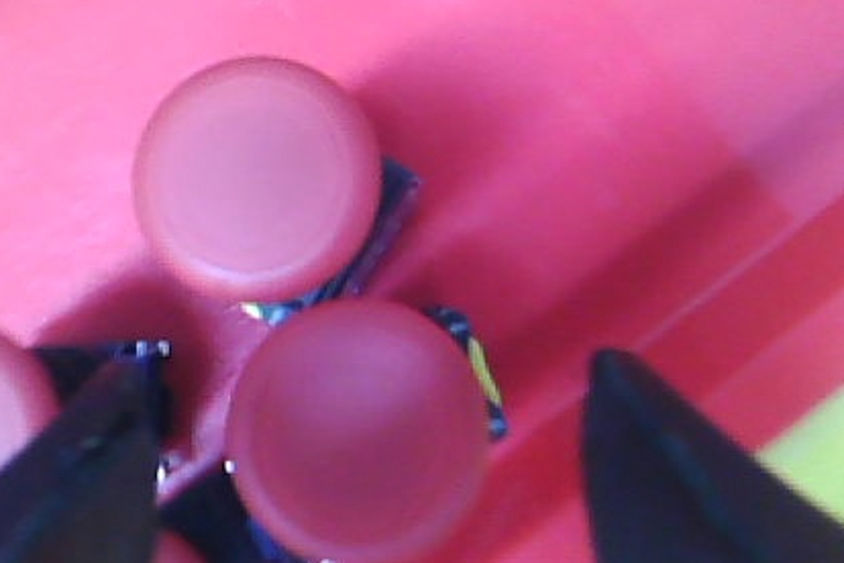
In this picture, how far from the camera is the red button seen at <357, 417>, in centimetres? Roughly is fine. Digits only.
13
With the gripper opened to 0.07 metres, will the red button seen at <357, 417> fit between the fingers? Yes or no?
Yes
